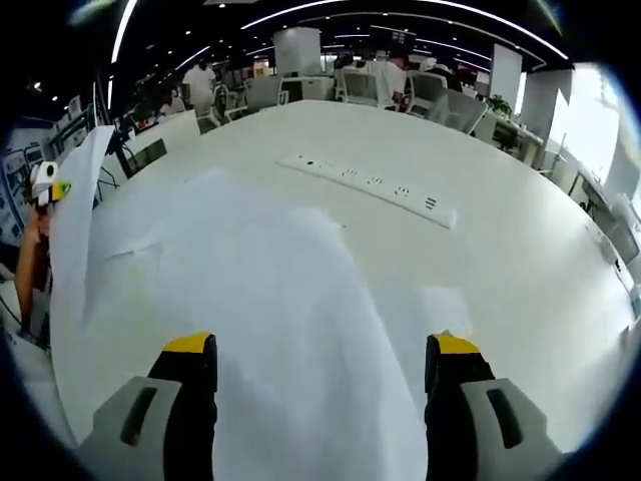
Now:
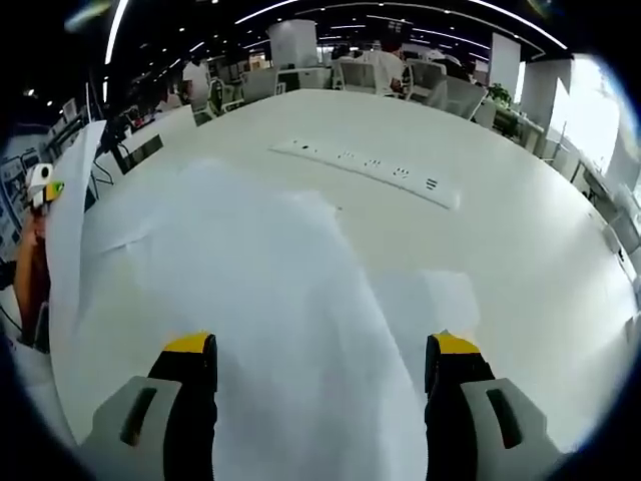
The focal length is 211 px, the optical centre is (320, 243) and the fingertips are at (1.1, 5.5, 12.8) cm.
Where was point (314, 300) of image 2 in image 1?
[318, 311]
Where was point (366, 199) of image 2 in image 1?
[368, 217]
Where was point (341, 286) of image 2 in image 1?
[343, 298]
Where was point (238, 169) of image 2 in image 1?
[244, 183]
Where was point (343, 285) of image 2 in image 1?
[345, 297]
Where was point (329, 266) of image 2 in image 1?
[332, 279]
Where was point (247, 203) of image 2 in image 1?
[254, 217]
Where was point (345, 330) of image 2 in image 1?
[346, 339]
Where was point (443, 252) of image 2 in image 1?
[440, 268]
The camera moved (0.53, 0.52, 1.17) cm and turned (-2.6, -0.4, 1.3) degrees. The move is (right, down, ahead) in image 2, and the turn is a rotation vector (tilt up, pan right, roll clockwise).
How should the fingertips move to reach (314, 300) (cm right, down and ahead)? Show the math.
Same point in image 1: (318, 311)
Lens distortion: small
Without the rotation = (318, 311) rotated by (2.6, 0.4, -1.3) degrees = (321, 301)
Disparity in x = 321 − 314 = 7 px, too small to triangulate
Depth by eye ≈ 15.0 cm
Right of the camera = (x − centre x) × depth ÷ focal length = (314 − 320) × 15.0 ÷ 211 = -0.4 cm
Down from the camera = (y − centre y) × depth ÷ focal length = (300 − 243) × 15.0 ÷ 211 = 4.1 cm
Offset = (right, down, depth) − fingertips = (-0.4, 4.1, 15.0) − (1.1, 5.5, 12.8) = (-1.5, -1.4, 2.2) cm
Between the fingers? no
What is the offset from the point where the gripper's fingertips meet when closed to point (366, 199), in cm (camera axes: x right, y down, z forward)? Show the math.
Same point in image 1: (368, 217)
Lens distortion: small
Without the rotation = (368, 217) rotated by (2.6, 0.4, -1.3) degrees = (369, 206)
Disparity in y = 206 − 199 = 7 px, too small to triangulate
Depth by eye ≈ 22.1 cm
Right of the camera = (x − centre x) × depth ÷ focal length = (366 − 320) × 22.1 ÷ 211 = 4.8 cm
Down from the camera = (y − centre y) × depth ÷ focal length = (199 − 243) × 22.1 ÷ 211 = -4.6 cm
Offset = (right, down, depth) − fingertips = (4.8, -4.6, 22.1) − (1.1, 5.5, 12.8) = (3.7, -10.1, 9.3) cm
Between the fingers? no
